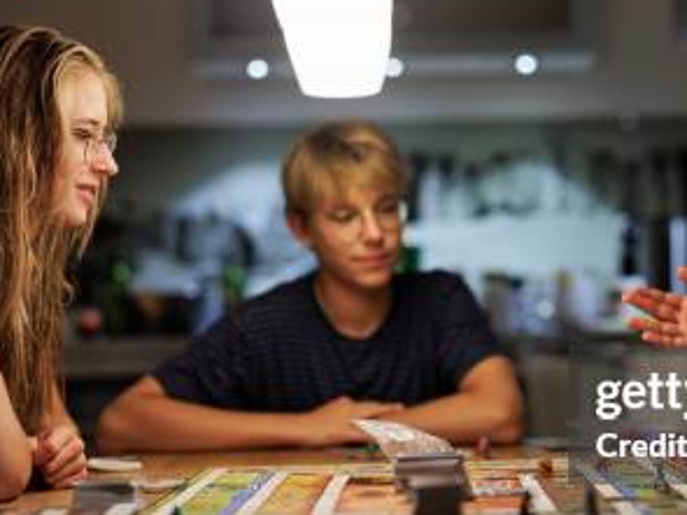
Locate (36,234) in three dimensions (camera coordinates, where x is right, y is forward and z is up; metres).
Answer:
(-0.36, 1.78, 0.03)

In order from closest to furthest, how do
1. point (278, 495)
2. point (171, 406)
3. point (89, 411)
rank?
point (278, 495) < point (171, 406) < point (89, 411)

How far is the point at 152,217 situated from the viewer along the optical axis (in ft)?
14.8

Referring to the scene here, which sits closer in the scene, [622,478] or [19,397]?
[622,478]

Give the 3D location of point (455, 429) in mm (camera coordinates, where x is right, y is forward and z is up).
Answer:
(151, 2034, -234)

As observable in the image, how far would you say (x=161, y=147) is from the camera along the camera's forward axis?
14.8 feet

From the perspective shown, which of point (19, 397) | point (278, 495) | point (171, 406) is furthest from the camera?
point (171, 406)

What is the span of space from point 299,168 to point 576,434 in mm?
844

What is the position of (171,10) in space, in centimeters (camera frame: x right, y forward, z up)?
(-49, 433, 70)

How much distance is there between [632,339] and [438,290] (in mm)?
1173

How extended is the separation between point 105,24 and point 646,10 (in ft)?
5.09

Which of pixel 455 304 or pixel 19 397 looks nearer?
pixel 19 397

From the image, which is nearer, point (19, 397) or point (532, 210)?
point (19, 397)

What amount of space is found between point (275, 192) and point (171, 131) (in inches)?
14.2

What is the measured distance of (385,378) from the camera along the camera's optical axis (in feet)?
7.44

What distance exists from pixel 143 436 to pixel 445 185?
248cm

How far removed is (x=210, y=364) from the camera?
2283 millimetres

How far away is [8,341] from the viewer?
1739mm

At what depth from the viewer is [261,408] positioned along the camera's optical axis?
2.30 m

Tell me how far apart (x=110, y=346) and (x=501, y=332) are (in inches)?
40.6

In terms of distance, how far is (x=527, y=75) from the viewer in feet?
14.3

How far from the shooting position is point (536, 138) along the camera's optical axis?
448 centimetres

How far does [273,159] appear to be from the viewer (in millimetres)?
4487
